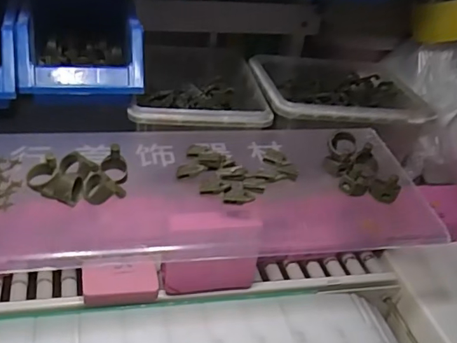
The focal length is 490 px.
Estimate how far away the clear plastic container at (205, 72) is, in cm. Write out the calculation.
Edge pixels: (127, 109), (273, 115)
Physical size ≈ 18.2 cm
Size in the image = √((273 − 127)² + (115 − 109)²) = 146 px
Distance = focal length × physical size / size in the image = 490 × 18.2 / 146 = 61.1 cm
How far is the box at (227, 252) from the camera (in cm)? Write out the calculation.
Edge pixels: (162, 263), (256, 263)
Physical size ≈ 8.8 cm
Size in the image = 256 − 162 = 94 px
Distance = focal length × physical size / size in the image = 490 × 8.8 / 94 = 45.9 cm
